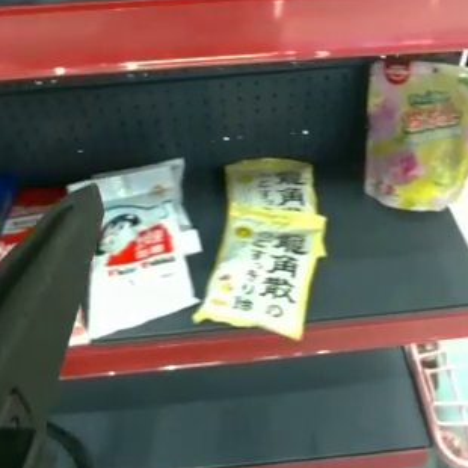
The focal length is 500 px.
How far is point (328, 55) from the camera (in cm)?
31.4
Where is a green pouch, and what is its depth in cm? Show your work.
Pixel: (427, 129)
Edge pixels: (419, 210), (436, 62)
Apparent size = √((436 - 419)² + (210 - 62)²) = 149 px
Real size ≈ 20.5 cm
Depth = focal length × real size / apparent size = 500 × 20.5 / 149 = 68.8 cm
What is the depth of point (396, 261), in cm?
67.4
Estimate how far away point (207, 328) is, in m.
0.604
